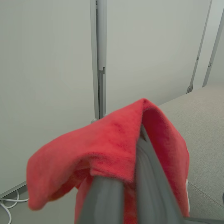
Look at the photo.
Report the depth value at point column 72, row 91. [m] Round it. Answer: Roughly 0.68 m from the viewpoint.
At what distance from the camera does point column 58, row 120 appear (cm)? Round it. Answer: About 69 cm from the camera.
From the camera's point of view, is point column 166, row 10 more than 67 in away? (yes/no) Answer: No
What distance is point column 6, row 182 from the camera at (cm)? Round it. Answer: Estimated at 64 cm.
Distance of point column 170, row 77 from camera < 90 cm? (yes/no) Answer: No
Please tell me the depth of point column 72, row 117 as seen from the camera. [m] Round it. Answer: Close to 0.73 m.
